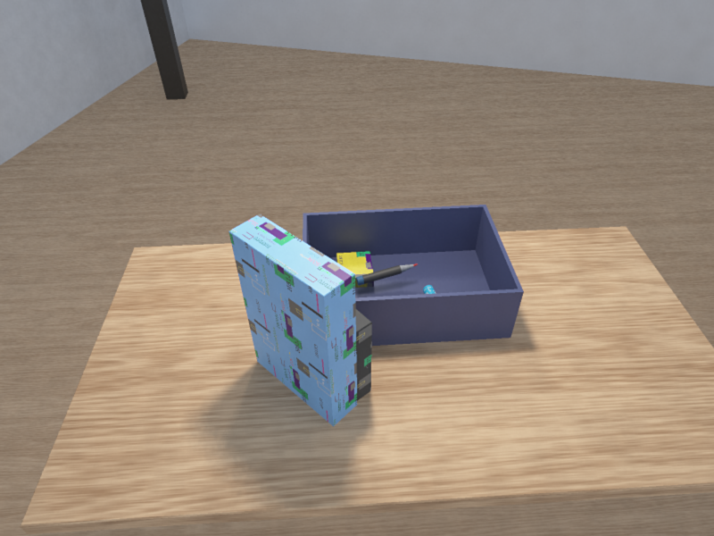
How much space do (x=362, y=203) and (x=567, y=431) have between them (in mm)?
2047

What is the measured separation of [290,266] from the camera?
26.96 inches

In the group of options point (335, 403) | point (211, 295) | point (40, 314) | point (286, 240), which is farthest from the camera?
point (40, 314)

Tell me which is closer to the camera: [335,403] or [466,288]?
[335,403]

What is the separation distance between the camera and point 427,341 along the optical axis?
967 millimetres

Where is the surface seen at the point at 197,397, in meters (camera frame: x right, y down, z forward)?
(-0.269, 0.220, 0.885)

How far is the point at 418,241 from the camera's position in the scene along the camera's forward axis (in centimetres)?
113.4

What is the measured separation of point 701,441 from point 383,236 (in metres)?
0.661

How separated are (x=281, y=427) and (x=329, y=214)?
0.436 meters

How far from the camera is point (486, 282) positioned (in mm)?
1083

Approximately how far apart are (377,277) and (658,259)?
191.4 cm

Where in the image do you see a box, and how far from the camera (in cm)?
(299,315), 72.1 cm

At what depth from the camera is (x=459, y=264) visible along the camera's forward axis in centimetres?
112.5

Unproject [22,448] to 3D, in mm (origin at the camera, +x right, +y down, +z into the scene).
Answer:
(-1108, 596, 1734)

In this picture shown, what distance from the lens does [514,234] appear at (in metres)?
1.206

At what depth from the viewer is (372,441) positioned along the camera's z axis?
0.821 m

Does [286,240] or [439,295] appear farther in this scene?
[439,295]

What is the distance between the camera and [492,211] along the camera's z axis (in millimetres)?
2698

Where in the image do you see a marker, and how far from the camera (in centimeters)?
(383, 273), 104.4 centimeters
